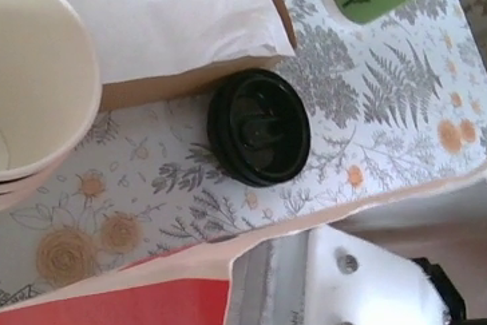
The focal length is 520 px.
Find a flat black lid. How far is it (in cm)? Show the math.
Position in the image: (258, 127)
Edge pixels: (258, 68), (258, 186)
Span in the image = 186 - 68 = 118 px
Actual span ≈ 9.1 cm
Distance from the camera = focal length × actual span / span in the image = 520 × 9.1 / 118 = 40.1 cm
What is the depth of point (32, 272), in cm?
32.7
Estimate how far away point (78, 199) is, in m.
0.352
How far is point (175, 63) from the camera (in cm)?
34.5
